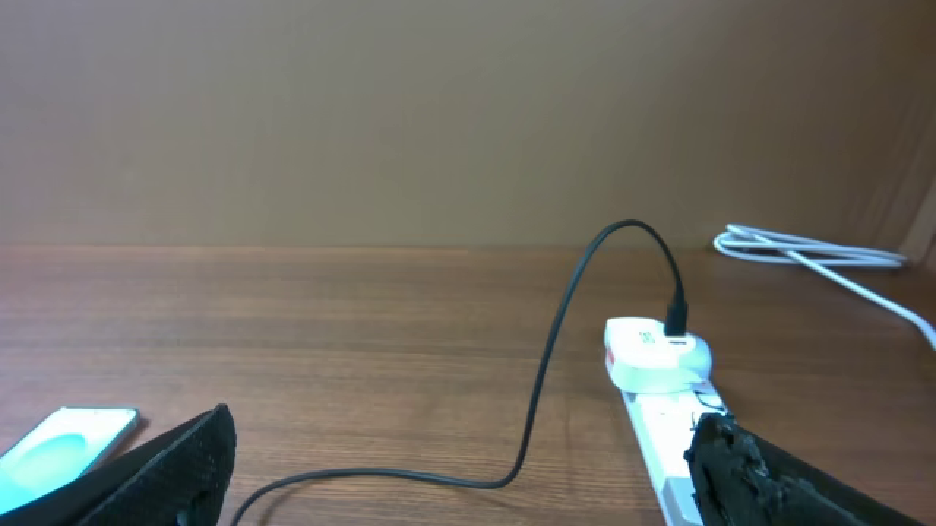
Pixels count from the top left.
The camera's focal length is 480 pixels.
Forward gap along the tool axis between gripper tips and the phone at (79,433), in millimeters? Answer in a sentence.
The gripper's remaining advance to be level with the phone at (79,433) is 179 mm.
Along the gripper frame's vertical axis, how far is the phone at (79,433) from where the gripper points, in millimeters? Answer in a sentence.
The up/down offset of the phone at (79,433) from the tool axis, in the gripper frame, is 179 mm down.
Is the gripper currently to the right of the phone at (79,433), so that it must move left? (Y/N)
Y.
